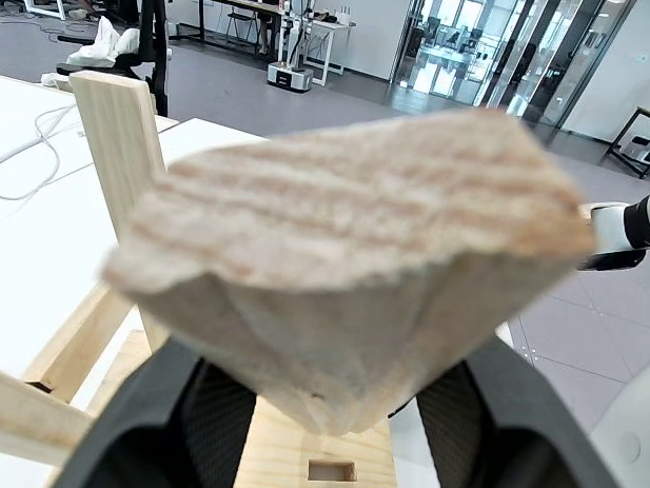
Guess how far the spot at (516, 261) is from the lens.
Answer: The depth is 1.5 inches.
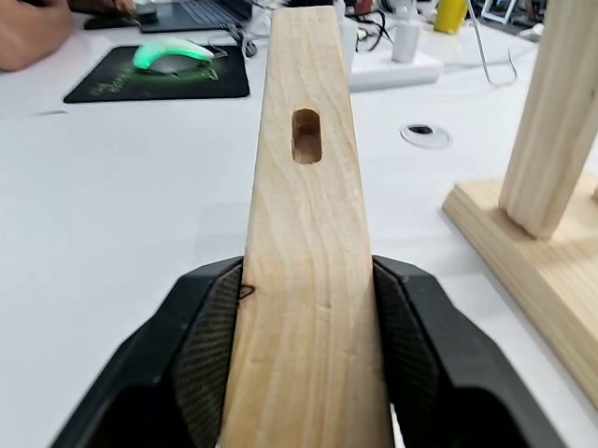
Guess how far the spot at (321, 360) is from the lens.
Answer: The depth is 2.9 inches.
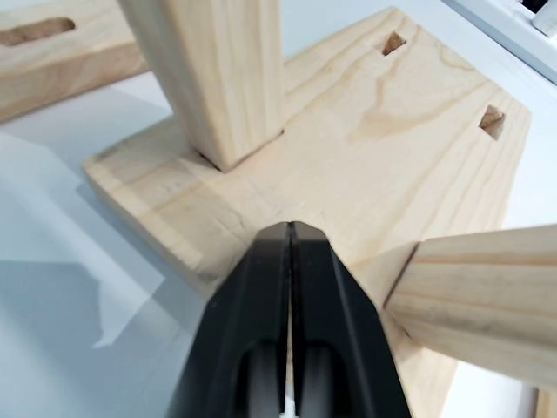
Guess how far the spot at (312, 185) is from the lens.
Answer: The depth is 4.7 inches.
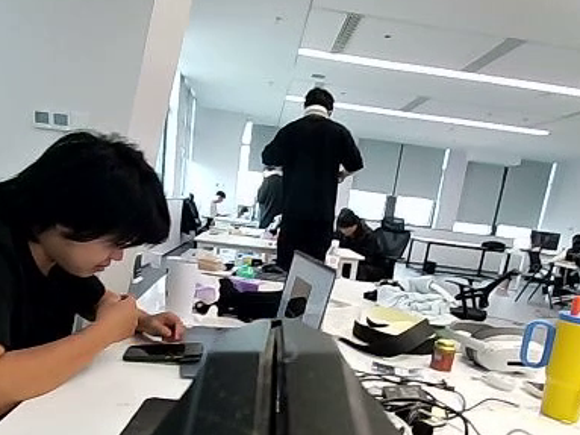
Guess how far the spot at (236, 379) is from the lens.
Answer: The depth is 2.7 inches.
